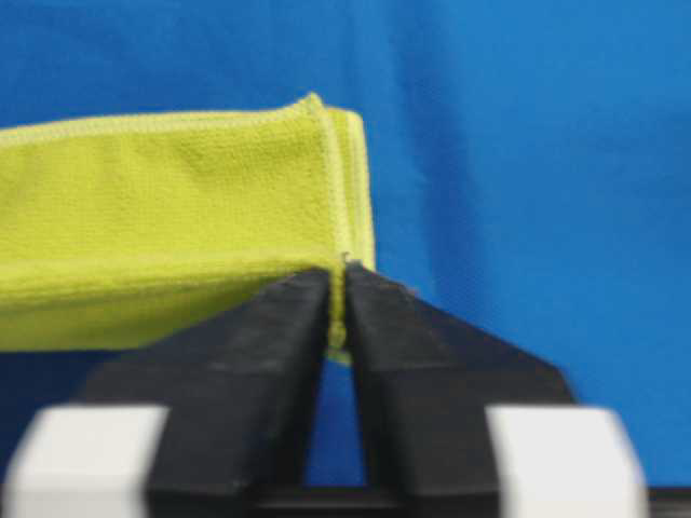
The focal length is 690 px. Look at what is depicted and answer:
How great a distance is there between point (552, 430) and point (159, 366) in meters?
0.051

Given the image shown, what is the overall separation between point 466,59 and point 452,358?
135 mm

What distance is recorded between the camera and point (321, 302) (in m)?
0.132

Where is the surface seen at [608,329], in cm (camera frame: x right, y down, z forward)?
(7.5, 2.1, 18.7)

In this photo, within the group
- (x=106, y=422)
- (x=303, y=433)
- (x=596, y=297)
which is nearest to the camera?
(x=106, y=422)

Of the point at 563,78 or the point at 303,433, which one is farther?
the point at 563,78

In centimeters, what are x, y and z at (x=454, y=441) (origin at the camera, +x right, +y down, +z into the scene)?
(1.5, 2.4, 8.7)

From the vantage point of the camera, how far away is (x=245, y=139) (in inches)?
6.49

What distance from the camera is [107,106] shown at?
206 mm

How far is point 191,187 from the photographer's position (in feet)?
0.538

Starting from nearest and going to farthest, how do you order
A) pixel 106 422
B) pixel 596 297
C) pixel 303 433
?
pixel 106 422, pixel 303 433, pixel 596 297

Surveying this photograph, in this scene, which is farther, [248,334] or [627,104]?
[627,104]

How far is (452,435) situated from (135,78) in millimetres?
161

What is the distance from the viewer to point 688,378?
183 mm

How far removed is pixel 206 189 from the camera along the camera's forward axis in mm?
164

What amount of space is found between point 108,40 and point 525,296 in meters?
0.147

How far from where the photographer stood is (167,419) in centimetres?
8.5

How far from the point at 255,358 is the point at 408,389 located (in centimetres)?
2.2

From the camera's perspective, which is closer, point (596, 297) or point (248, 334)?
point (248, 334)

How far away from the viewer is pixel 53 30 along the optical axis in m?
0.214

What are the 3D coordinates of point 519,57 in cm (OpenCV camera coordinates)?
(5.7, -6.0, 20.8)

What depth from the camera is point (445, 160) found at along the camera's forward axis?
203mm

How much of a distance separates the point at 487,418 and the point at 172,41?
6.56 inches
